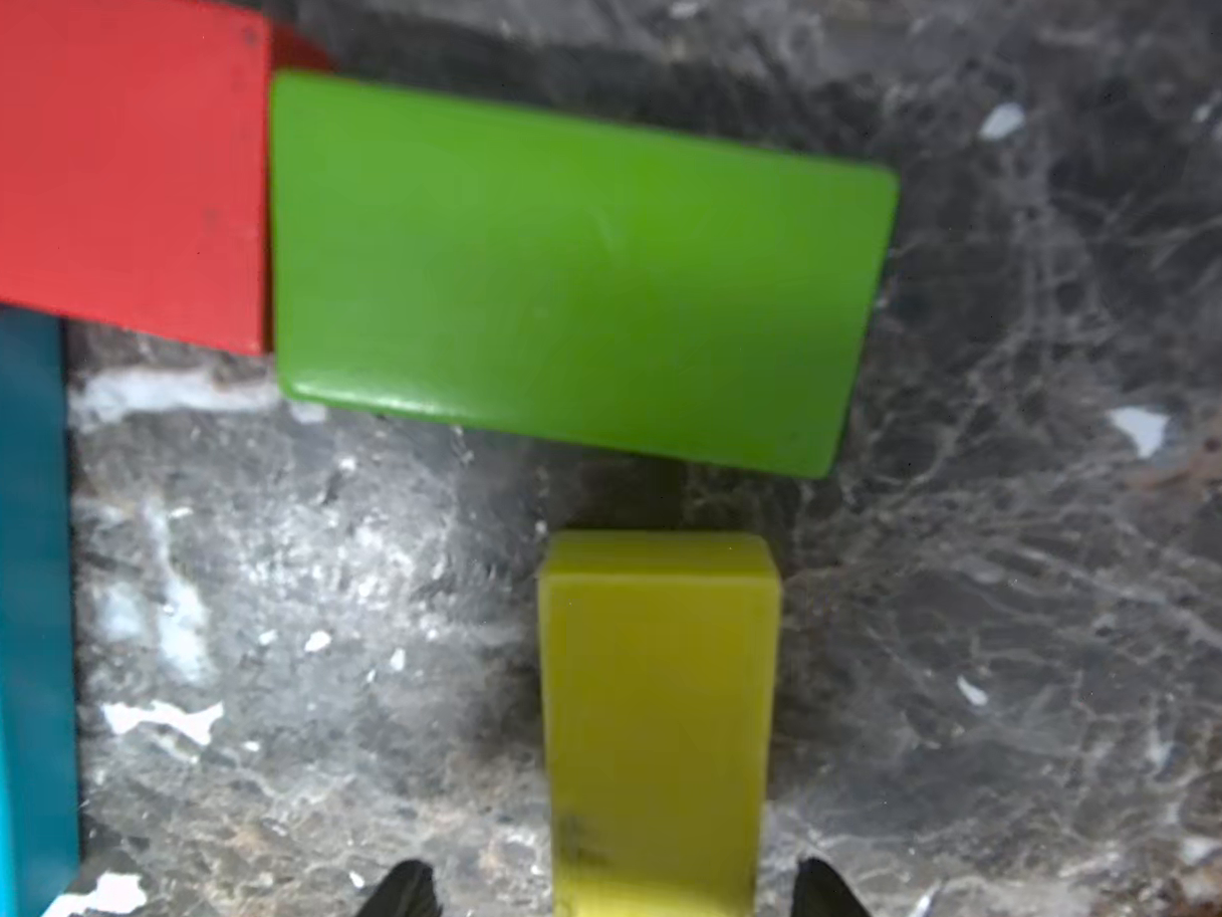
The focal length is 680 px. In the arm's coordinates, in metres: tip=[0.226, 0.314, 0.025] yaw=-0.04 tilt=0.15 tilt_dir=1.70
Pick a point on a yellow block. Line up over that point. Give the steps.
Yellow block: pixel (638, 881)
Spot straight below the gripper: (609, 881)
Gap right in the picture ≈ 0.004 m
Gap up in the picture ≈ 0.006 m
Picture right, in the arm's axes = (cos(yaw), sin(yaw)) = (cos(-0.04), sin(-0.04)) = (0.999, -0.040)
Picture up, in the arm's axes = (-sin(yaw), cos(yaw)) = (0.040, 0.999)
Move = gap right * picture right + gap up * picture up = 0.004 * (0.999, -0.040) + 0.006 * (0.040, 0.999) = (0.004, 0.006) m
Target = tip + move = (0.226, 0.314) + (0.004, 0.006) = (0.230, 0.320) m
Distance to move = sqrt(0.004^2 + 0.006^2) = 0.007 m
Lined up already (within 0.02 m)? 0.007 < 0.02, so yes
